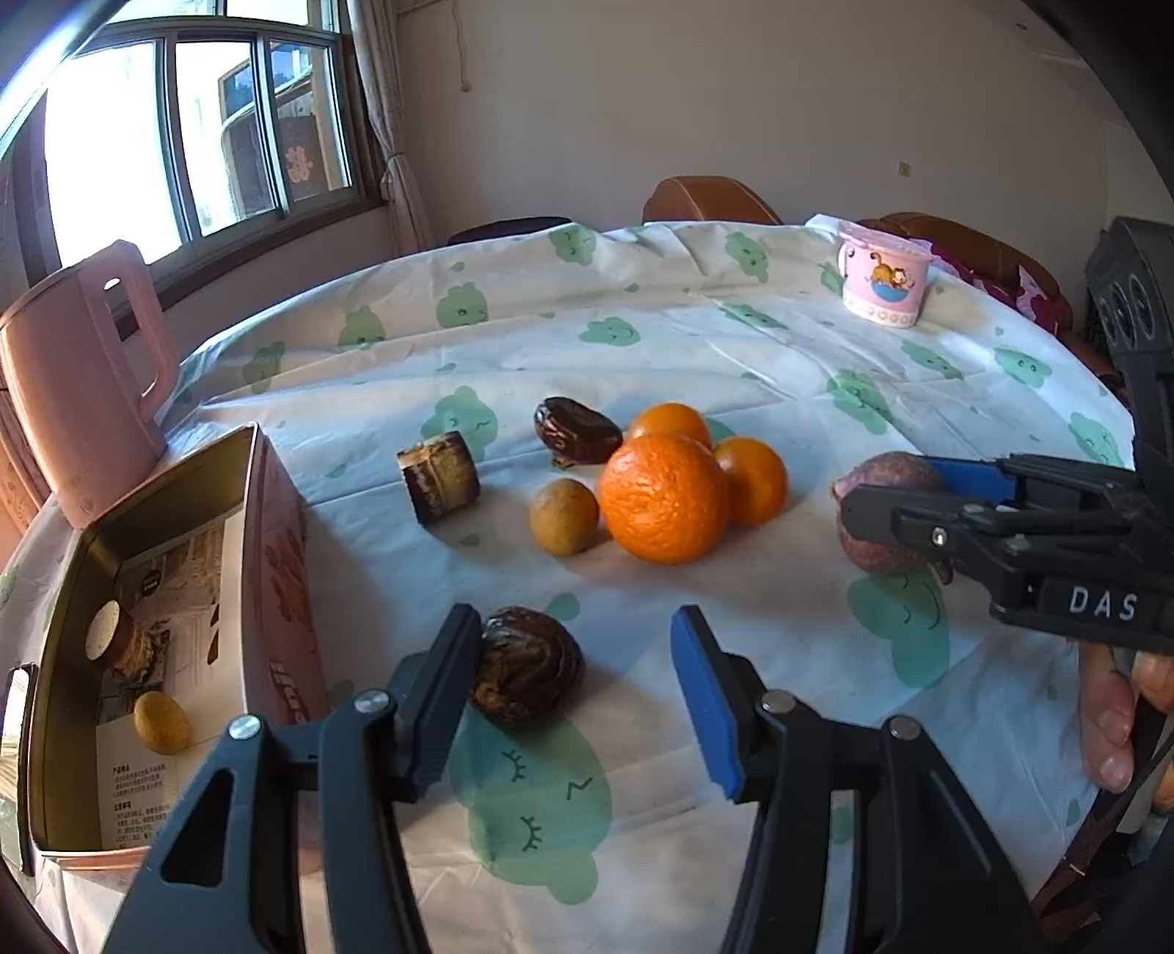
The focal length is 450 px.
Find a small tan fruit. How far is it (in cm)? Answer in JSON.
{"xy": [563, 516], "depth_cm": 15.8}
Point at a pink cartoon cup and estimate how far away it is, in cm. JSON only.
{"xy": [883, 283], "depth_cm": 31.1}
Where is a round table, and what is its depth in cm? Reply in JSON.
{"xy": [661, 331], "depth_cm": 31.7}
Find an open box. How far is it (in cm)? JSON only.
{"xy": [257, 558], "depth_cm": 12.8}
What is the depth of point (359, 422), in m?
0.256
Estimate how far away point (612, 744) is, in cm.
11.5
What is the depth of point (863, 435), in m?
0.205
